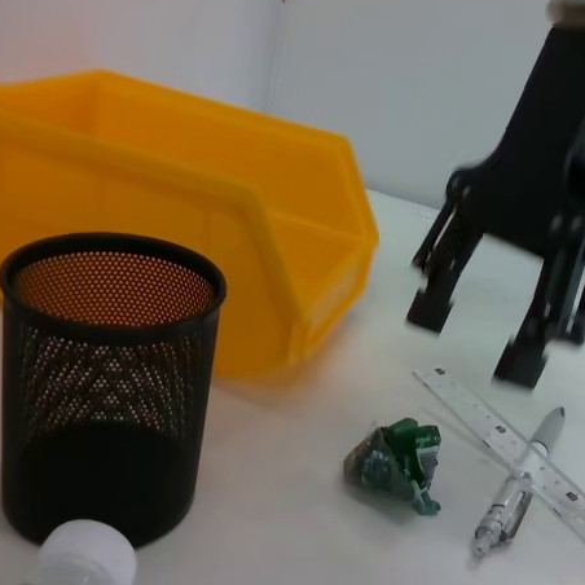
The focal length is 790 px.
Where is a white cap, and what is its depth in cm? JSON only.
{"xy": [89, 540], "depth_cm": 26.1}
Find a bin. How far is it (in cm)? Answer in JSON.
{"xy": [92, 150], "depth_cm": 40.2}
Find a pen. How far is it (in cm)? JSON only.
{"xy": [501, 520], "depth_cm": 36.4}
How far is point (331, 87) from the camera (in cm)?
81.5
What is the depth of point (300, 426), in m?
0.418
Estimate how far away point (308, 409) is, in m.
0.434
